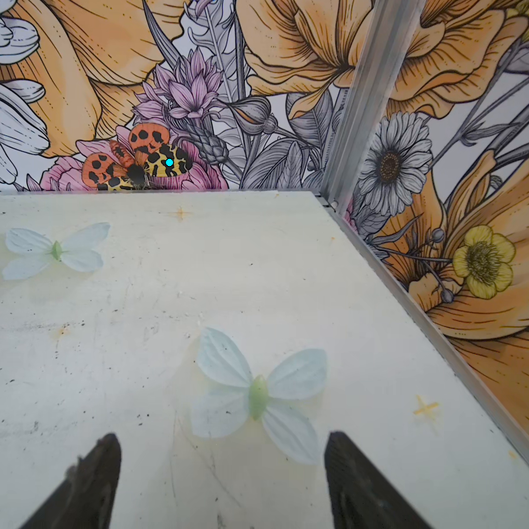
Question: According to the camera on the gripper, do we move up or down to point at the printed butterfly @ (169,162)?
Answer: Up.

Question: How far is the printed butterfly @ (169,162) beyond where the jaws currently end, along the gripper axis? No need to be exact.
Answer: About 388 mm.

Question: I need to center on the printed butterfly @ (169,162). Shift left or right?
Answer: Left.

